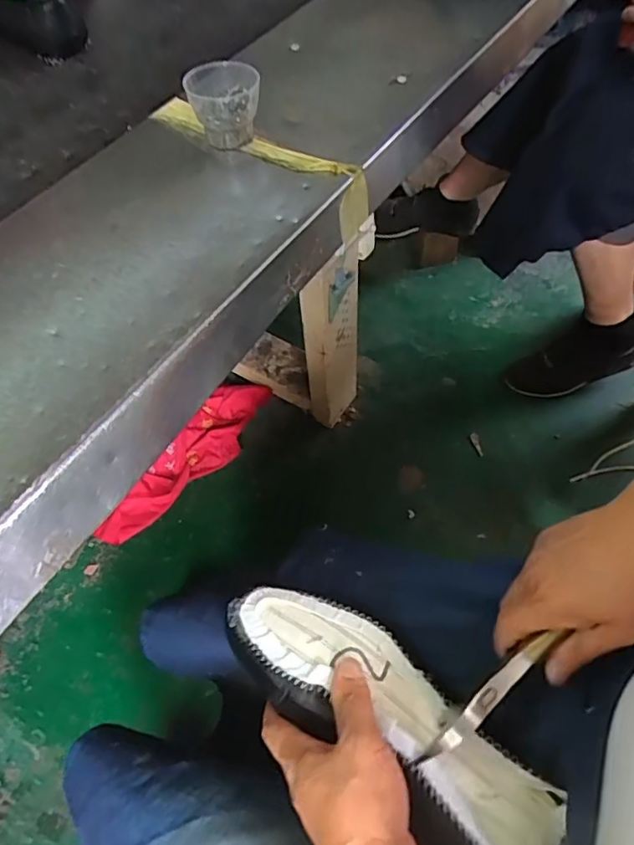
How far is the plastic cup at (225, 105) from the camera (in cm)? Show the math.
Edge pixels: (221, 61), (221, 150)
Actual size: about 7.8 cm
Apparent size = 150 - 61 = 89 px
Focal length: about 560 px
Distance = focal length * actual size / apparent size = 560 * 7.8 / 89 = 49.1 cm
